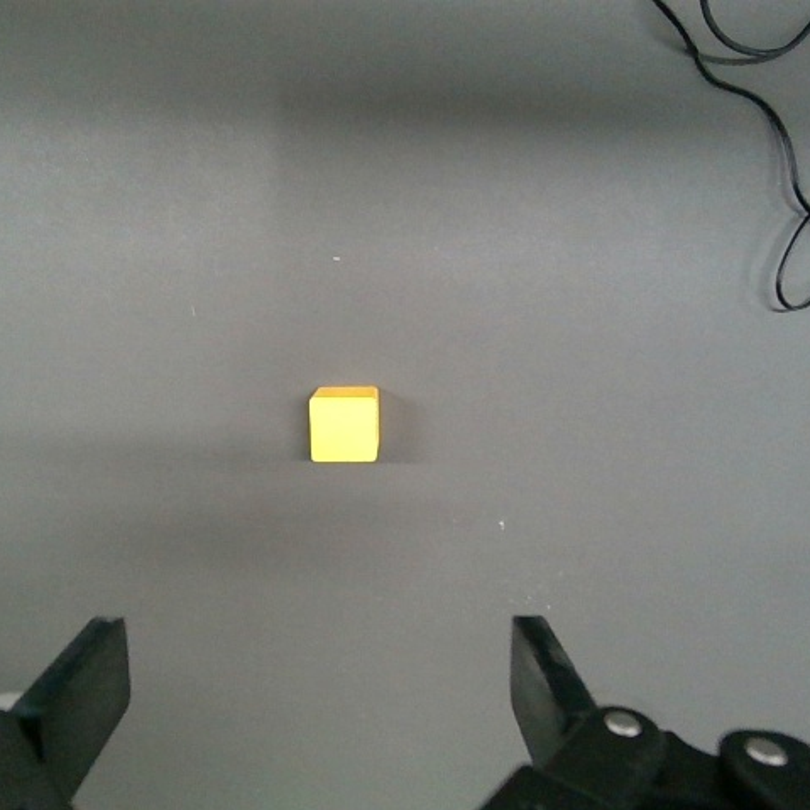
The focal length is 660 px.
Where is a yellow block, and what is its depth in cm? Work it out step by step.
Location: (342, 410)
Edge pixels: (344, 388), (344, 460)
Apparent size = 460 − 388 = 72 px
Real size ≈ 5.5 cm
Distance from the camera = focal length × real size / apparent size = 660 × 5.5 / 72 = 50.4 cm
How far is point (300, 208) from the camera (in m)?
0.510
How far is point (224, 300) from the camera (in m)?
0.529
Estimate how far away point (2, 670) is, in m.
0.615
